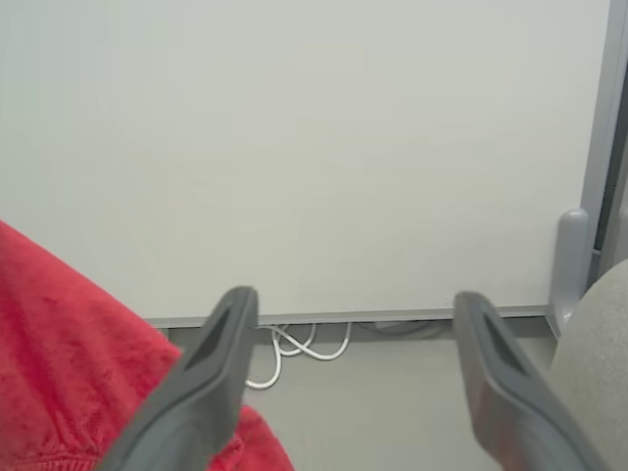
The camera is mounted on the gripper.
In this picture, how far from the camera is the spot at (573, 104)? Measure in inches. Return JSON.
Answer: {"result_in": 24}
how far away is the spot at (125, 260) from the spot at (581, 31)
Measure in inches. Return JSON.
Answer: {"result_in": 28}
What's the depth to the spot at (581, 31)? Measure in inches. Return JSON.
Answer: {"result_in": 22}
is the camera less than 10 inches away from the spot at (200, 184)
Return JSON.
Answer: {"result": false}
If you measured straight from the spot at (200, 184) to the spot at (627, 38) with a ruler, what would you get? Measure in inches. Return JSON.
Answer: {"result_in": 22}
